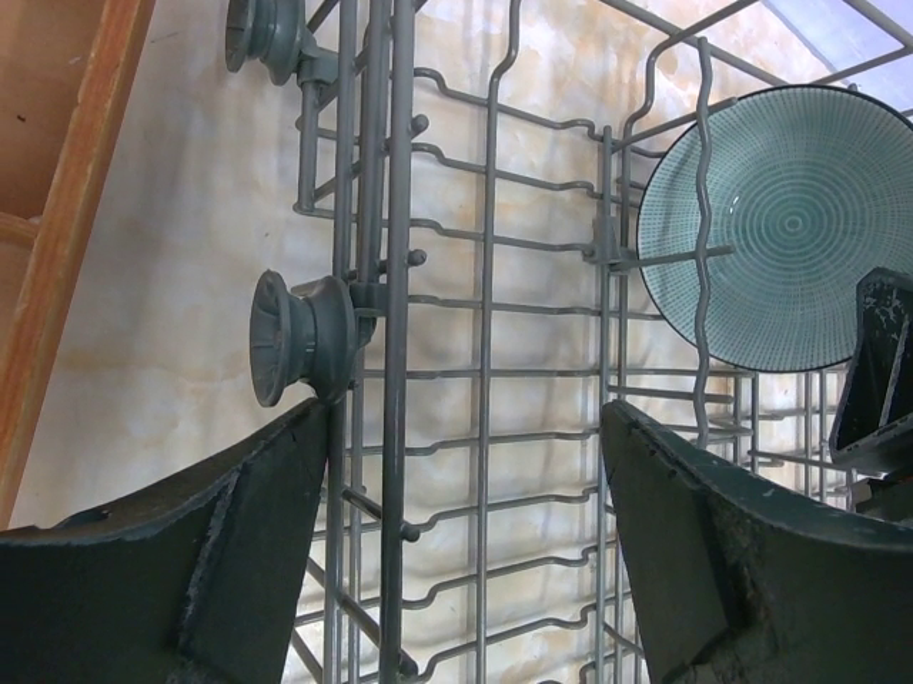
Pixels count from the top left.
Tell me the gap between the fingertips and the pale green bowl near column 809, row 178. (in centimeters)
approximately 19 cm

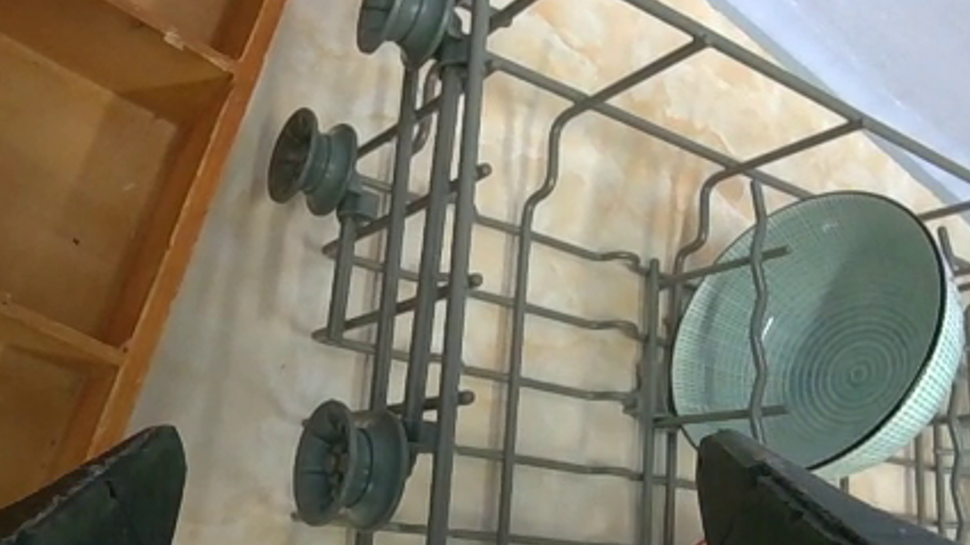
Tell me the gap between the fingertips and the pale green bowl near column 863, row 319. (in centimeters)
approximately 24 cm

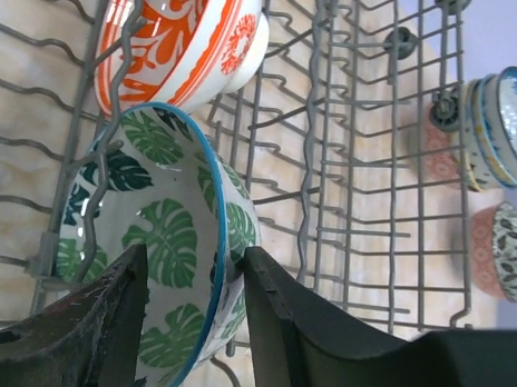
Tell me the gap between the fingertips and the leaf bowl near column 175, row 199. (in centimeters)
approximately 8 cm

